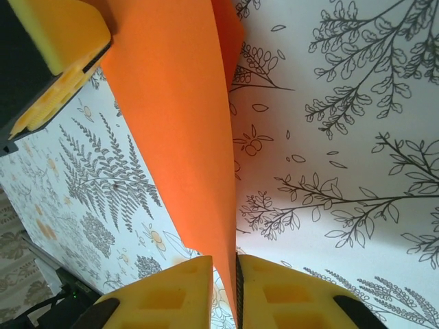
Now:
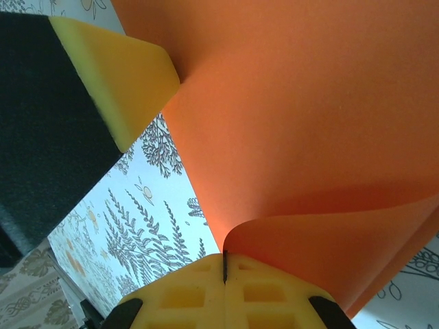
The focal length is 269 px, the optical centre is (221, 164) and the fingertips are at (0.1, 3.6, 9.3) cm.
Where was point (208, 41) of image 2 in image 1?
out of view
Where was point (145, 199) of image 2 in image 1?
[87, 119]
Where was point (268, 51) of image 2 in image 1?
out of view
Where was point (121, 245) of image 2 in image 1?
[78, 181]
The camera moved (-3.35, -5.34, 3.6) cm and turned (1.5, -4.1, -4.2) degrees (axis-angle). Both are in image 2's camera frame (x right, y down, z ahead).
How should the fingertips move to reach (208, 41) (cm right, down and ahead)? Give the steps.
Same point in image 1: out of view, so can't triangulate
Estimated depth ≈ 8.6 cm
Right of the camera = (x - centre x) · depth / focal length = (208 - 221) · 8.6 / 269 = -0.4 cm
Down from the camera = (y - centre y) · depth / focal length = (41 - 164) · 8.6 / 269 = -3.9 cm
From the fingertips = (right, down, depth) - fingertips = (-0.4, -3.9, 8.6) - (0.1, 3.6, 9.3) = (-0.5, -7.5, -0.7) cm
Is that point where the fingertips would close? no
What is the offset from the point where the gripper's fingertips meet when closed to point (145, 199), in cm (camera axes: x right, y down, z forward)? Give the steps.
Same point in image 1: (87, 119)
Lens distortion: small
Without the rotation = (87, 119) rotated by (-1.5, 4.1, 4.2) degrees = (114, 119)
Parallax in y = 119 - 199 = -80 px
Pixels from centre = 119 - 164 = -45 px
Depth = (focal length · move down - pixels from centre · move ahead) / parallax = (269 · (-5.34) - (-45) · 3.6) / (-80) = (-1436.46 - (-162)) / (-80) = -1274.46 / (-80) = 15.9 cm
Right of the camera = (x - centre x) · depth / focal length = (145 - 221) · 15.9 / 269 = -4.5 cm
Down from the camera = (y - centre y) · depth / focal length = (199 - 164) · 15.9 / 269 = 2.1 cm
From the fingertips = (right, down, depth) - fingertips = (-4.5, 2.1, 15.9) - (0.1, 3.6, 9.3) = (-4.6, -1.5, 6.6) cm
Is that point where the fingertips would close? no
